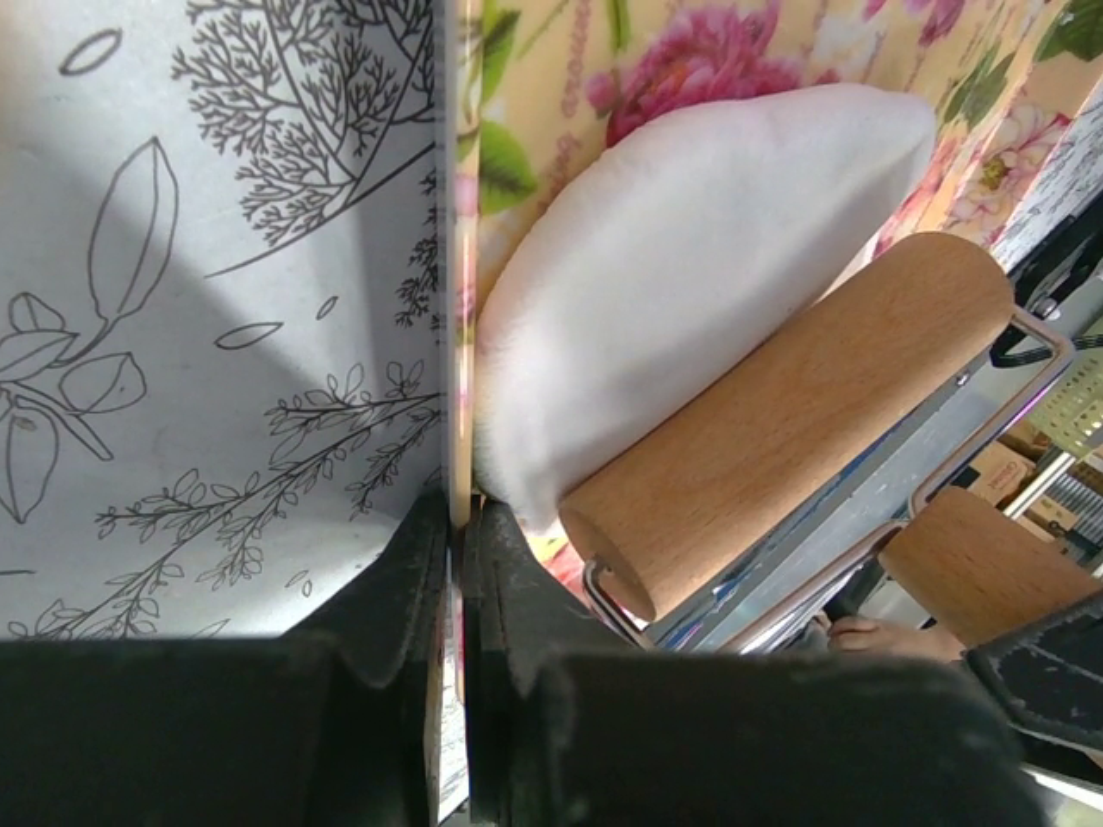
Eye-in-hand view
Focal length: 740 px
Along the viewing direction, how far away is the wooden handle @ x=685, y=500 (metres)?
Roughly 0.145m
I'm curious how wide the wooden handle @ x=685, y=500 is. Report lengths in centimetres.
Roughly 3.0cm
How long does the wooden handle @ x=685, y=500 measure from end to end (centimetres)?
Roughly 10.6cm
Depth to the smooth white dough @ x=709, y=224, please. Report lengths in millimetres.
Roughly 124mm
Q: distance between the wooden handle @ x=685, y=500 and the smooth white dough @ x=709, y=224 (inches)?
Roughly 2.1in
